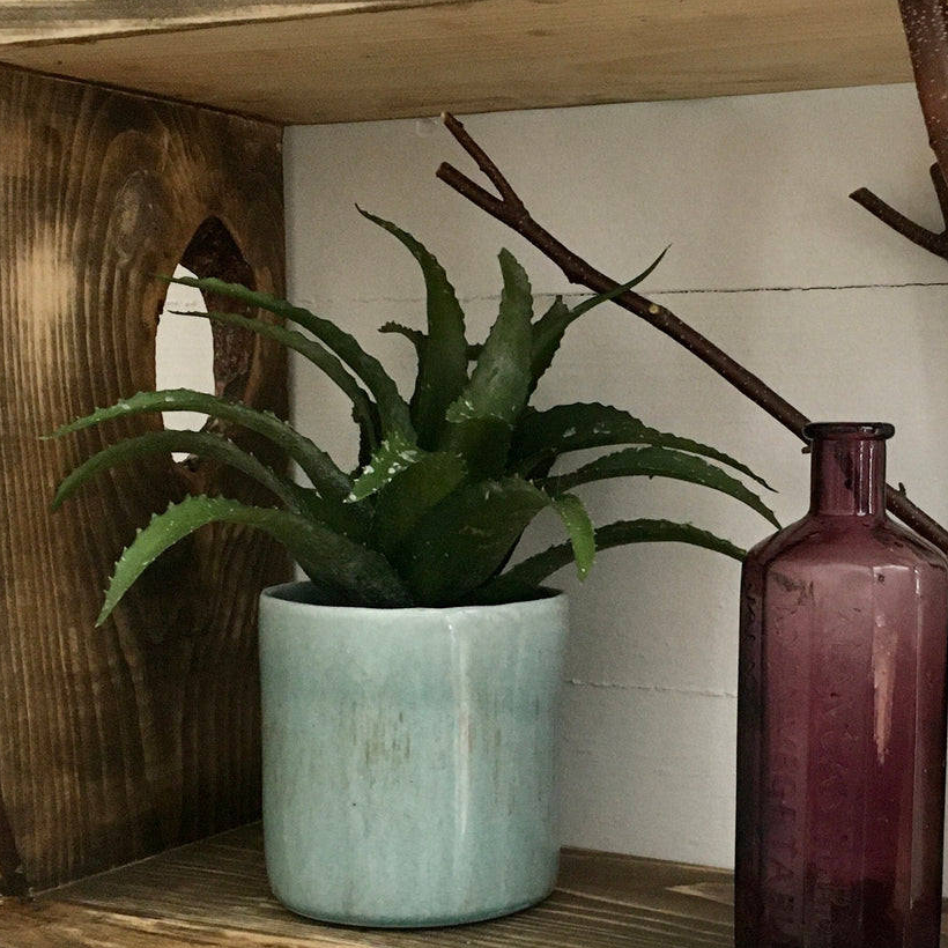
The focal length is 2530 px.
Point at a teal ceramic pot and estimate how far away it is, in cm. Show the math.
Location: (407, 757)
Endpoints: (401, 610), (417, 925)
Apparent size = √((417 − 401)² + (925 − 610)²) = 315 px
Physical size ≈ 9.5 cm
Distance = focal length × physical size ÷ apparent size = 2530 × 9.5 ÷ 315 = 76.3 cm
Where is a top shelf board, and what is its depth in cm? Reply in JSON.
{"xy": [614, 5], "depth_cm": 69.2}
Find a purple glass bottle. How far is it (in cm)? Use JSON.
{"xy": [842, 731], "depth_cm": 72.4}
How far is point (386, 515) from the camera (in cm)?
75.9
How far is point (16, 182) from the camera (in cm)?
78.5
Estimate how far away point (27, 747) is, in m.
0.793
